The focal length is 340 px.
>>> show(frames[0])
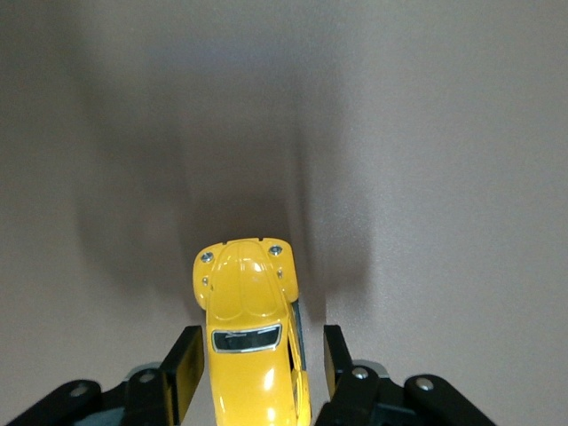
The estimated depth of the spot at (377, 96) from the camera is 158mm.
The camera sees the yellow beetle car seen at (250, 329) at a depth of 140mm.
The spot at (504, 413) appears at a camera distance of 179mm.
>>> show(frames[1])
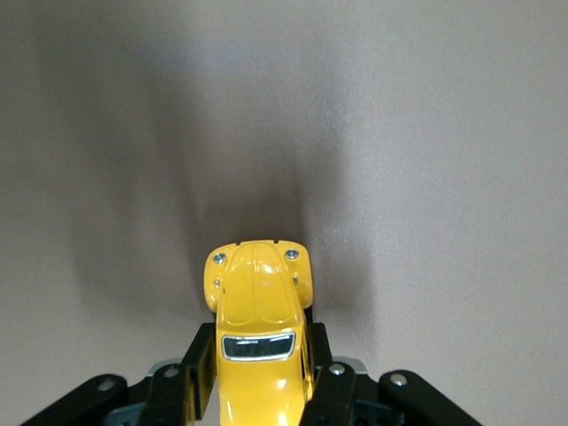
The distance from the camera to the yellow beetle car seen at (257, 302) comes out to 137mm.
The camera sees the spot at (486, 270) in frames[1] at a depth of 163mm.
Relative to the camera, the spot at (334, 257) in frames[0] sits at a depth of 168mm.
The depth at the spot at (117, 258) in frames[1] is 162mm.
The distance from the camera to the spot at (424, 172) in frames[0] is 163mm.
